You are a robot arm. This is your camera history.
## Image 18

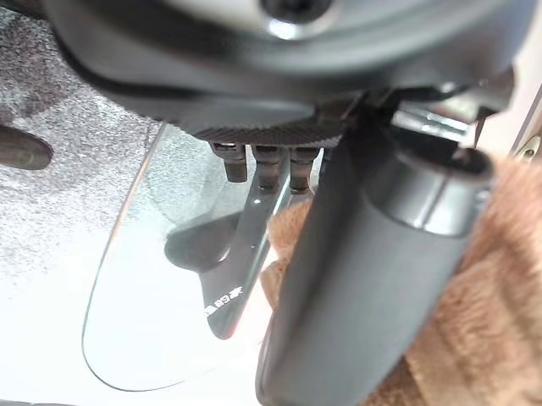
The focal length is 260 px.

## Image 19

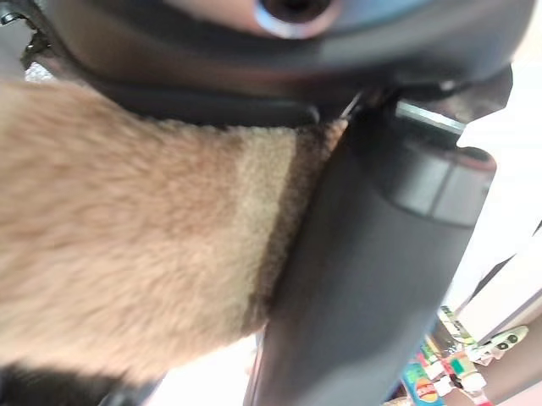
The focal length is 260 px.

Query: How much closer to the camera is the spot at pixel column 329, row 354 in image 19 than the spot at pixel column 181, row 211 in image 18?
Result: 9 inches
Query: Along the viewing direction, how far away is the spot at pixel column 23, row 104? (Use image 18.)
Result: 19 inches
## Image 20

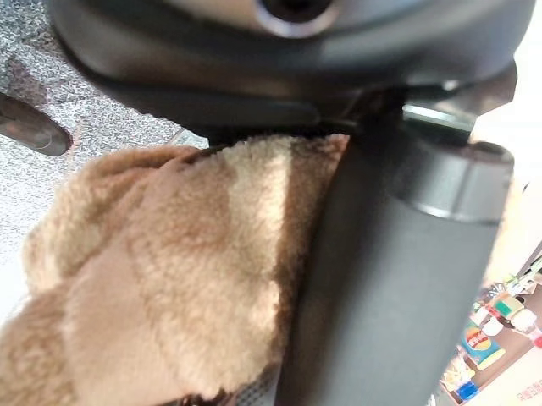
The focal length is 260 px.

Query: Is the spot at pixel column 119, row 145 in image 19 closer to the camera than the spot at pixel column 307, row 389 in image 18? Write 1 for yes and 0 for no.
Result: 1
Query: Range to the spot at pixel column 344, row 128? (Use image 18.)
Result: 3 inches
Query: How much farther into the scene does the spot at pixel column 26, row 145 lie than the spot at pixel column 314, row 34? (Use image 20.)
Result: 18 inches
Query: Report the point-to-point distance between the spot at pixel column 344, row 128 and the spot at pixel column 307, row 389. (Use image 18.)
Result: 4 inches
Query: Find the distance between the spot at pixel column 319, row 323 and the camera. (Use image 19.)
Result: 3 inches
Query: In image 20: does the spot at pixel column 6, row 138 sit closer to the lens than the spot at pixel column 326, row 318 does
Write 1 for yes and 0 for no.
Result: 0
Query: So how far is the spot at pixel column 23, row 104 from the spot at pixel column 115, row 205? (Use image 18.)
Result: 10 inches
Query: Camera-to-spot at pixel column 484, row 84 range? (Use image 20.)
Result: 2 inches
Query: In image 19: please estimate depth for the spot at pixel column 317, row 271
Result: 3 inches
